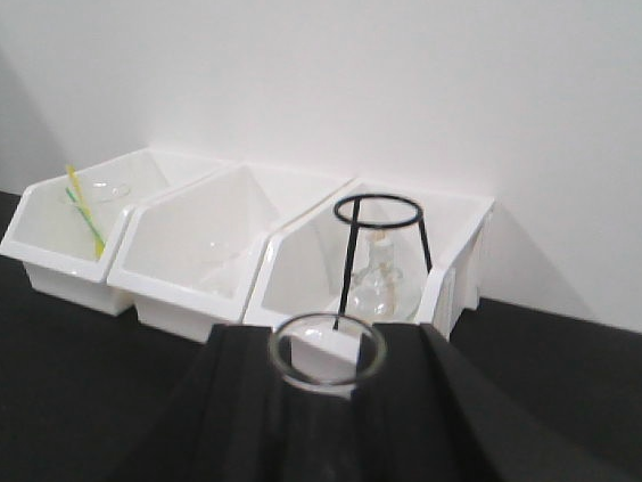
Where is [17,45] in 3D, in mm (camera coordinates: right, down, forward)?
(-449, -290, 828)

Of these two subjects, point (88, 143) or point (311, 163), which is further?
point (88, 143)

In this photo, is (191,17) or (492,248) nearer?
(492,248)

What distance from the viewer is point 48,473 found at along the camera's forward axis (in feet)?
1.327

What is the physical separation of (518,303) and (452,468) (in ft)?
1.868

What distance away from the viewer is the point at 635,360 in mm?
525

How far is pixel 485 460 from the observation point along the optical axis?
72 millimetres

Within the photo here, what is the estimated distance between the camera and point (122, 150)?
31.93 inches

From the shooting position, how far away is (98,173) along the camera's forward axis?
69.5cm

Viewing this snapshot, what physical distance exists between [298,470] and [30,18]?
2.932ft

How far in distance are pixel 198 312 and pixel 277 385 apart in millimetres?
419

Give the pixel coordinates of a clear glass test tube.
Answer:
[329,331]

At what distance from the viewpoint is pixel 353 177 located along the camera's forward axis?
0.653 meters

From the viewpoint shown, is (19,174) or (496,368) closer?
(496,368)

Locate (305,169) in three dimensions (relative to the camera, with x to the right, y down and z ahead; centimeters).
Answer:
(-1.9, -8.7, 67.9)

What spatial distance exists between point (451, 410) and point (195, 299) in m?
0.435

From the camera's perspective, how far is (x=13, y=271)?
0.709 m

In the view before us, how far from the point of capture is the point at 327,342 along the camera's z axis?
118 mm
